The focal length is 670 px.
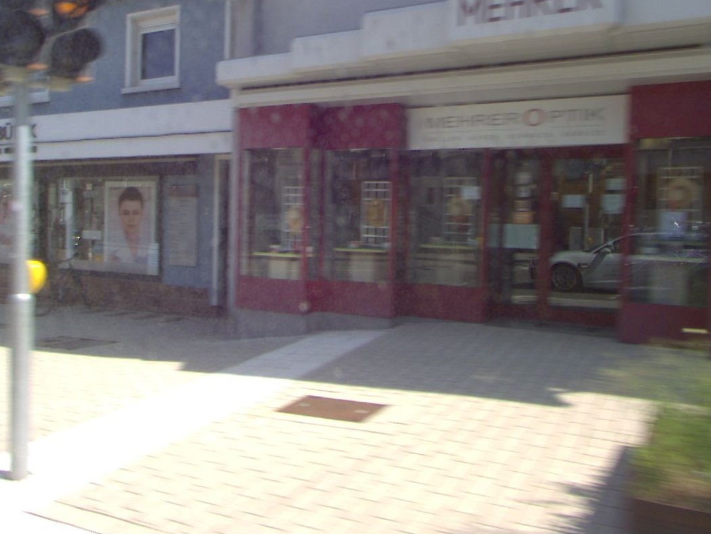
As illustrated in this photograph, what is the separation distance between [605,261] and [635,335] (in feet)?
2.60

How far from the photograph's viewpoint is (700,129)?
6542 millimetres

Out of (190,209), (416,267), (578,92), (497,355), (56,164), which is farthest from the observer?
(56,164)

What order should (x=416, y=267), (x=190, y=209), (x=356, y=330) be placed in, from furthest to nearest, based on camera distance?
(x=190, y=209)
(x=416, y=267)
(x=356, y=330)

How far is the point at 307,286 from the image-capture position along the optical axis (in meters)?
8.82

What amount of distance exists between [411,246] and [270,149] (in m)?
2.20

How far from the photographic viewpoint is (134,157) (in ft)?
36.5

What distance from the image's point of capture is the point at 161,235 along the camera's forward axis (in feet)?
40.5

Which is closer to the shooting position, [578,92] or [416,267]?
[578,92]

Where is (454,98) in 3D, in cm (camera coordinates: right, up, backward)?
(117, 196, -819)

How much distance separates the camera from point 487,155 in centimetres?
899

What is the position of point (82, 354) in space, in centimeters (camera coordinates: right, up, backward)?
(-335, -103, -793)

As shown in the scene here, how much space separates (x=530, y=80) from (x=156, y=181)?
7622 millimetres

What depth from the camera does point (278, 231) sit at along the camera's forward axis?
9678 mm

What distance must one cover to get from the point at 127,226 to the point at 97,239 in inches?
33.9

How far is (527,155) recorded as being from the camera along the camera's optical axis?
8779 millimetres

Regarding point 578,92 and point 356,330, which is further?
point 356,330

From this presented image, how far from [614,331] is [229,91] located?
214 inches

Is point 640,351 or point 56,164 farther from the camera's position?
point 56,164

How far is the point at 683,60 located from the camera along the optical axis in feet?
21.3

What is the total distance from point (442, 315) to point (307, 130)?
2.87 m

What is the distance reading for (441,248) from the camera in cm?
846

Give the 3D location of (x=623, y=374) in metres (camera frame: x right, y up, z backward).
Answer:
(2.32, -0.90, -6.20)
